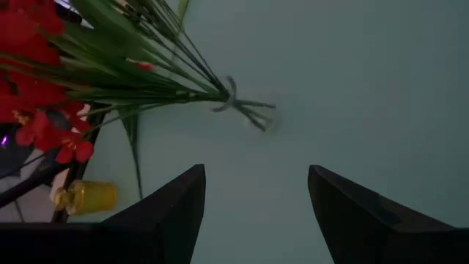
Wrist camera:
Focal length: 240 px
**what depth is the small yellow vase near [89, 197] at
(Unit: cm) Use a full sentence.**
Looking through the camera, the small yellow vase near [89, 197] is about 46.6 centimeters away.

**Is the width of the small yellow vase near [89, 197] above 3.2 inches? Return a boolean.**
false

